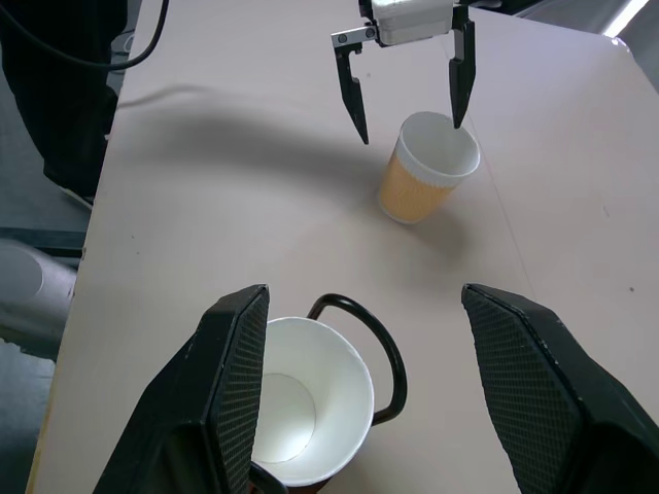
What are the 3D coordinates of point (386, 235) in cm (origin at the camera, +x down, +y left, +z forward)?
(-1.1, -5.7, 37.3)

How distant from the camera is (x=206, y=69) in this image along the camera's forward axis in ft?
1.384

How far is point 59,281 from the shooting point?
423 millimetres

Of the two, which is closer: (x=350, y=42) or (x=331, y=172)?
(x=350, y=42)

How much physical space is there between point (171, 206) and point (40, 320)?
0.676ft

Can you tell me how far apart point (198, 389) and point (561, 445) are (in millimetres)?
58

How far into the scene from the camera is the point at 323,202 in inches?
14.72

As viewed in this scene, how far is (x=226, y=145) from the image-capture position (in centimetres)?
38.0

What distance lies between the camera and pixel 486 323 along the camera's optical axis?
0.296ft

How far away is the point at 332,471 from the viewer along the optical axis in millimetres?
174

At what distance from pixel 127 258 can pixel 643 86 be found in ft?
2.584

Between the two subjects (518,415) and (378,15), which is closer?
(518,415)

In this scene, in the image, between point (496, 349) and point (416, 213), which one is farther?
point (416, 213)

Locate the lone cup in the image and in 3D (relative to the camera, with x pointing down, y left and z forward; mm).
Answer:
(426, 170), at (-62, -82, 323)

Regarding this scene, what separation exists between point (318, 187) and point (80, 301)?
0.214 metres

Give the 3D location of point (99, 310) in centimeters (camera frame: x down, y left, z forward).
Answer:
(4.4, 15.9, 28.3)

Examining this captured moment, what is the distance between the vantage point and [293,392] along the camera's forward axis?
269 millimetres

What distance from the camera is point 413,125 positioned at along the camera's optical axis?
342mm
